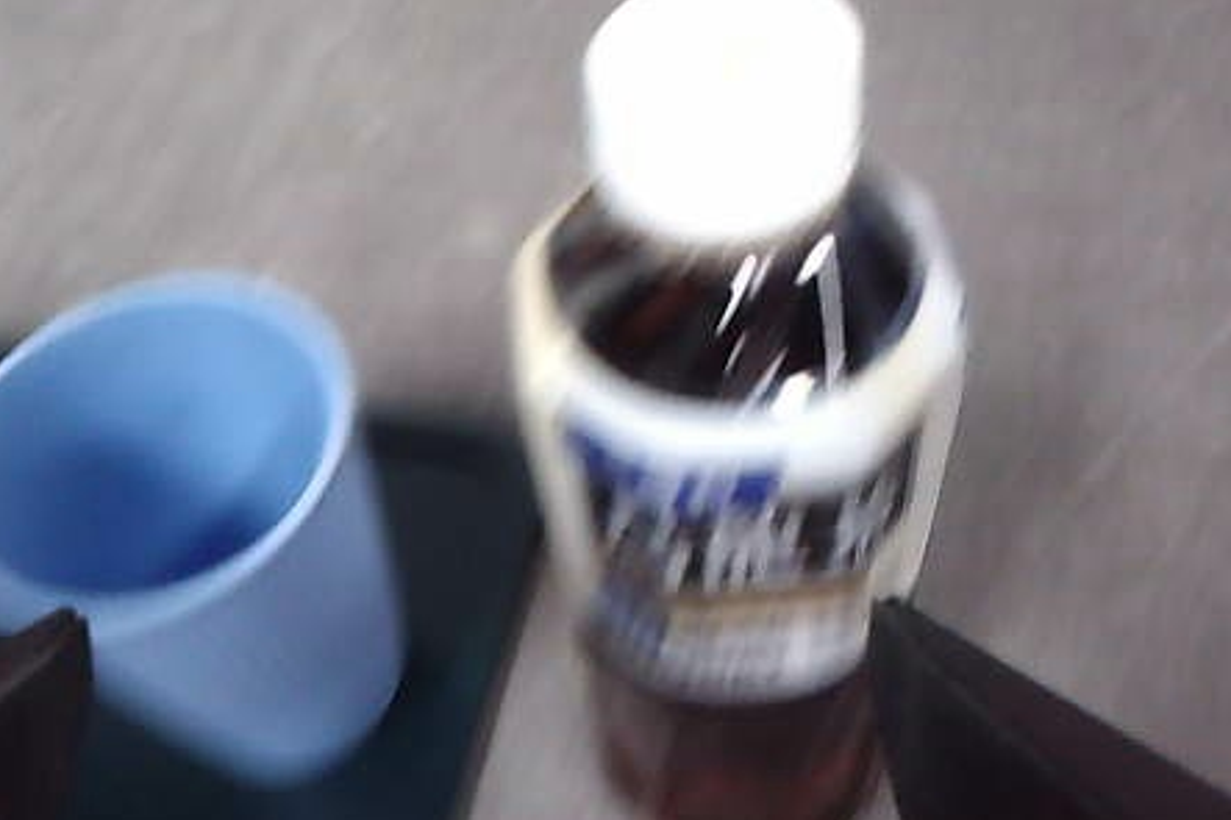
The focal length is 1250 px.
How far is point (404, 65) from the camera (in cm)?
47.4
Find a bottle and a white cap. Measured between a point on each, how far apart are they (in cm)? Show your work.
Bottle: pixel (737, 318), depth ≈ 14.8 cm
White cap: pixel (723, 76), depth ≈ 13.8 cm
Offset in the image plane ≈ 2.7 cm
Depth offset = 14.8 - 13.8 = 1.0 cm
Straight-line distance = √(offset in the image plane² + depth offset²) = √(2.7² + 1.0²) = 2.9 cm
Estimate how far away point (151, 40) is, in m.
0.51
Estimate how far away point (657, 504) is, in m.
0.16
